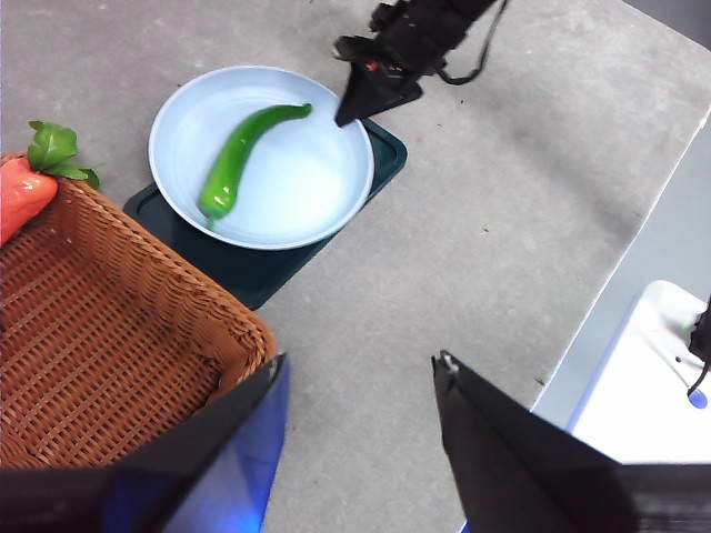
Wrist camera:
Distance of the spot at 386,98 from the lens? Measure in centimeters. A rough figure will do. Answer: 46 cm.
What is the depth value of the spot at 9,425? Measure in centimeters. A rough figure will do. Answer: 36 cm.
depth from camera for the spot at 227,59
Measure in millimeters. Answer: 594 mm.
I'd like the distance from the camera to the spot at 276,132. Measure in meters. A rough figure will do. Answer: 0.54 m.
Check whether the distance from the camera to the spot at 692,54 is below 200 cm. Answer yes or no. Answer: Yes.
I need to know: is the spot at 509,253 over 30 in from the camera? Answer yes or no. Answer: No.
